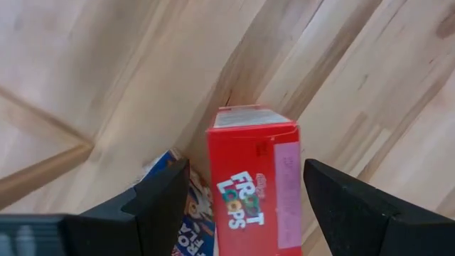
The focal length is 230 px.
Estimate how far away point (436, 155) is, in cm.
23.7
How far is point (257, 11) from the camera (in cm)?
20.6
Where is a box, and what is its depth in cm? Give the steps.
Location: (252, 134)
Edge pixels: (212, 183), (301, 179)
Apparent span = √((301 - 212)² + (183 - 179)²) = 89 px
True span ≈ 4.0 cm
Depth = focal length × true span / apparent span = 230 × 4.0 / 89 = 10.3 cm
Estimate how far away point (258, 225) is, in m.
0.107
